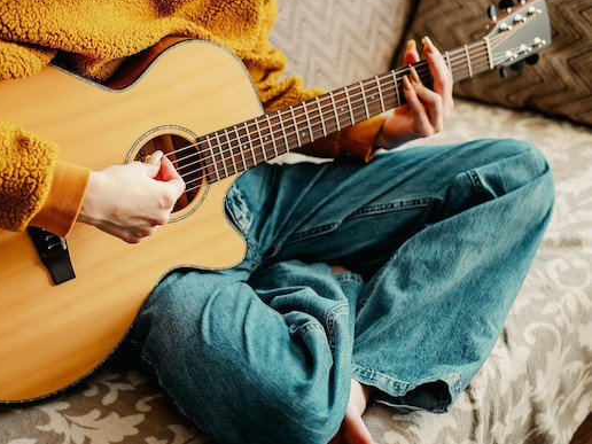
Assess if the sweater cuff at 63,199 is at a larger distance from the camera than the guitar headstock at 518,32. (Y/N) N
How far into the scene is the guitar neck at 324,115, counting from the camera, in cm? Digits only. 137
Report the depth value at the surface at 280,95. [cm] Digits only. 145
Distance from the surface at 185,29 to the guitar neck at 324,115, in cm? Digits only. 22
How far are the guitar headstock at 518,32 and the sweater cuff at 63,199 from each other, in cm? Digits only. 75
